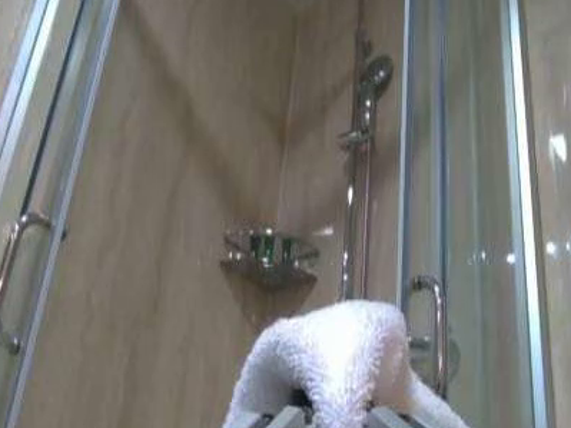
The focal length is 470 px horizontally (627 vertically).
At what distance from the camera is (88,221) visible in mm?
1239

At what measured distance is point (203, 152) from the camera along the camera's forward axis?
61.00 inches

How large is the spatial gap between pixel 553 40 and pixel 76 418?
1351 mm

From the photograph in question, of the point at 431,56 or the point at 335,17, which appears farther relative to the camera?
the point at 335,17

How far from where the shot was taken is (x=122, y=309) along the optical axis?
1.26 metres

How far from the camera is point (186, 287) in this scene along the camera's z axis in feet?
4.63

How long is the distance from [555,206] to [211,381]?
1.00 metres

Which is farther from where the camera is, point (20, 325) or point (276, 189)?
point (276, 189)

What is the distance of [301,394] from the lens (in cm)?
19.8

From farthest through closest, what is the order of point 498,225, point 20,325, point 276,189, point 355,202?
point 276,189 → point 355,202 → point 498,225 → point 20,325

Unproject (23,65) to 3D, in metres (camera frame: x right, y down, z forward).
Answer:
(-0.641, -0.272, 1.189)

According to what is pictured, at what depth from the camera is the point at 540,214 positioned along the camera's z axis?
1.02m

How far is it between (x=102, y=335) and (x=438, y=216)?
88.6 cm

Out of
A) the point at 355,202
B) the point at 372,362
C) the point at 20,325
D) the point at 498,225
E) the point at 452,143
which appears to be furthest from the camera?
the point at 355,202

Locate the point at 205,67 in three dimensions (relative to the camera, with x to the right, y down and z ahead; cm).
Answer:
(-26.9, -37.0, 162.1)

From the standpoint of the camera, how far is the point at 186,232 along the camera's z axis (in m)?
1.45

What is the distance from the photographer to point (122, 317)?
49.40 inches

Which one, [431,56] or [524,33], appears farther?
[524,33]

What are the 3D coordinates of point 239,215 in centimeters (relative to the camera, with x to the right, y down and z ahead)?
(-15.4, 0.5, 161.0)

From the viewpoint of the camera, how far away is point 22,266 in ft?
2.29

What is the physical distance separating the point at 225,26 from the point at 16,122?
801 millimetres

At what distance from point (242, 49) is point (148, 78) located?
1.408 ft

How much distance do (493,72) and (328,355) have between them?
1116 mm
